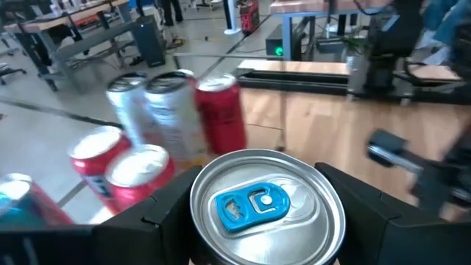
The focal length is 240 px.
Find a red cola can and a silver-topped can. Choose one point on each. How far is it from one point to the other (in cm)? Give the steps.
Red cola can: pixel (141, 170), depth ≈ 22.0 cm
Silver-topped can: pixel (268, 214), depth ≈ 8.1 cm
Gap across the image ≈ 9.9 cm
Depth gap = 22.0 - 8.1 = 13.9 cm
Distance = √(gap across the image² + depth gap²) = √(9.9² + 13.9²) = 17.1 cm
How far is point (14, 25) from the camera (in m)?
2.621
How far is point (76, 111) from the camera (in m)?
2.703
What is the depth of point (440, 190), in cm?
20.9
